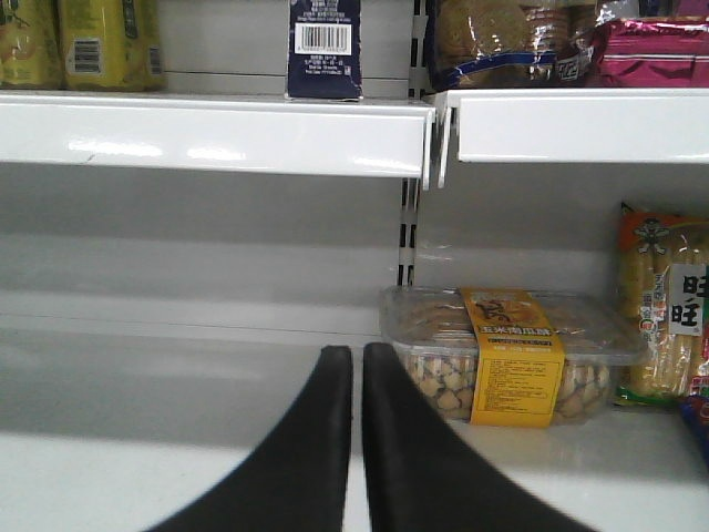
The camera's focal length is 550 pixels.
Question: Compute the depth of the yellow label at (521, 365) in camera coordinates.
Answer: 0.477 m.

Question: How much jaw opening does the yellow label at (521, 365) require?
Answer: 0.072 m.

